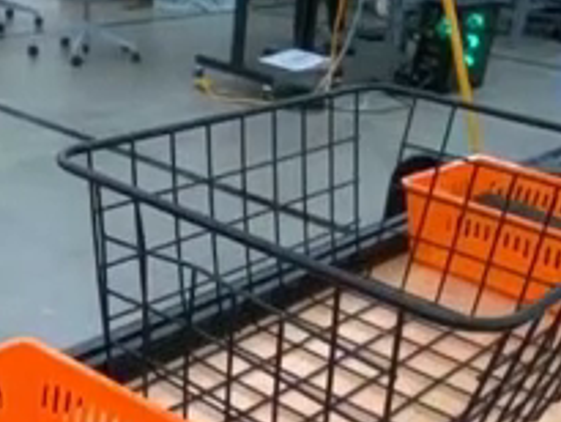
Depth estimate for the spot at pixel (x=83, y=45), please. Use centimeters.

401.8 centimeters

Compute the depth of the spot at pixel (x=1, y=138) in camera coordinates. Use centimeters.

321.6 centimeters

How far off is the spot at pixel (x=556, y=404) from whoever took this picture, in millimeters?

480 millimeters

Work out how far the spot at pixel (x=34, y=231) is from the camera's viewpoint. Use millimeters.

2458 millimeters

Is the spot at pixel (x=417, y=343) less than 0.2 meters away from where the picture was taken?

no

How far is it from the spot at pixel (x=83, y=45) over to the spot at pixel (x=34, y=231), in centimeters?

176.2 centimeters

